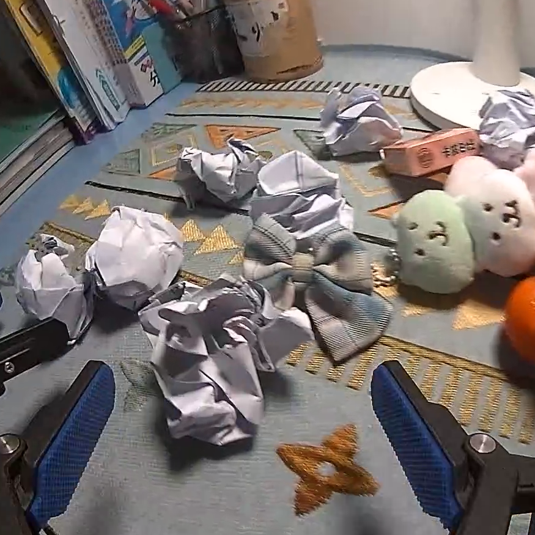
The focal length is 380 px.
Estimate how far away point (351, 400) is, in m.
0.153
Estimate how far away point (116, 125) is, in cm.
45.3
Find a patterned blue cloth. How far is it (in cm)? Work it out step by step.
Location: (322, 274)
Opposite edges: (259, 217), (381, 335)
Apparent span = sqrt((381 - 259)^2 + (335 - 217)^2) = 170 px
Real span: about 8.4 cm
Distance = focal length * real span / apparent span = 380 * 8.4 / 170 = 18.8 cm
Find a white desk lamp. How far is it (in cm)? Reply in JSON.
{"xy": [448, 92], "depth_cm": 26.8}
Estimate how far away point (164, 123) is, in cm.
40.5
